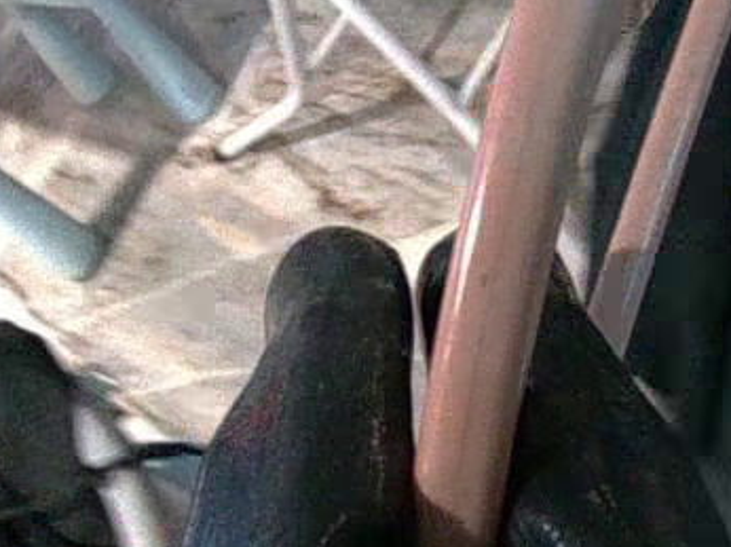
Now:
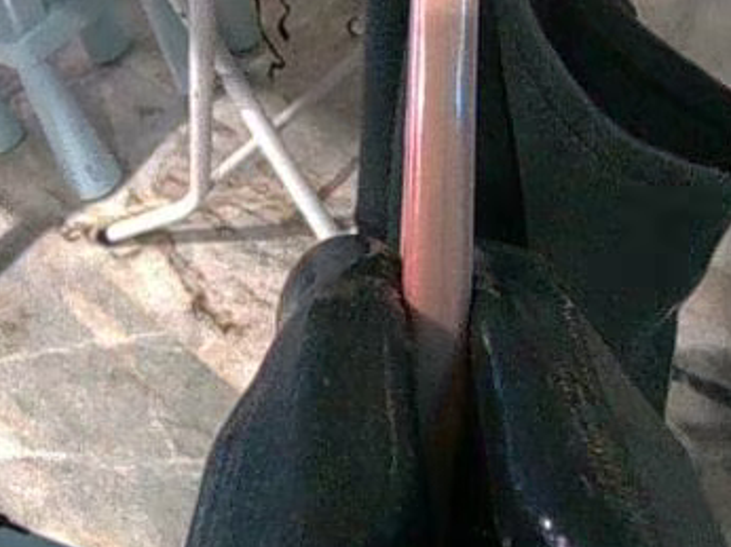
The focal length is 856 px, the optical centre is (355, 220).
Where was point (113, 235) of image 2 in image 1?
[226, 151]
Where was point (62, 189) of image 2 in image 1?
[167, 118]
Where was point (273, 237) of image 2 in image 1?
[385, 115]
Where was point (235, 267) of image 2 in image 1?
[353, 154]
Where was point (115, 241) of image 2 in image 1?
[230, 157]
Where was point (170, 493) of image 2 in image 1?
hidden
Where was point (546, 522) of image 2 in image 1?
on the gripper
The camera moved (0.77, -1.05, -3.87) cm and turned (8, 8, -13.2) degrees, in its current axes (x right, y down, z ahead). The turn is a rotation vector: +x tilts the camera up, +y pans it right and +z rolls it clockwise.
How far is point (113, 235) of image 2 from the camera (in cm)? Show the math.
Same point in image 1: (226, 151)
Lens distortion: small
Corrected for the turn = (226, 151) rotated by (-8, -8, 13.2) degrees = (108, 227)
Shift in y = 227 - 235 = -8 px, too small to triangulate
Depth: about 122.1 cm
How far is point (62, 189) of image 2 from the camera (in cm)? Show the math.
Same point in image 1: (167, 118)
Lens distortion: small
Corrected for the turn = (167, 118) rotated by (-8, -8, 13.2) degrees = (56, 180)
Shift in y = 180 - 189 = -9 px, too small to triangulate
Depth: about 133.2 cm
